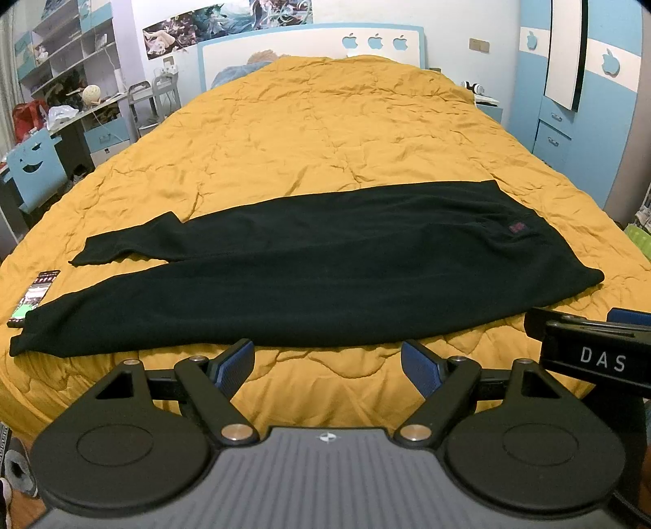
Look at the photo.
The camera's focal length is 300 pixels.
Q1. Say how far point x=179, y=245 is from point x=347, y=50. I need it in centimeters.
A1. 177.7 cm

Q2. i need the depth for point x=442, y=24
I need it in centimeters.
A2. 141.4 cm

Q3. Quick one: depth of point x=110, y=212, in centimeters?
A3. 59.7 cm

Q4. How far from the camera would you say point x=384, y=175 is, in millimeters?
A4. 632 mm

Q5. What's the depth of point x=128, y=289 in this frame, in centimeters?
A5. 36.8 cm

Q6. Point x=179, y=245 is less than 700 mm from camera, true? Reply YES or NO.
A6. YES

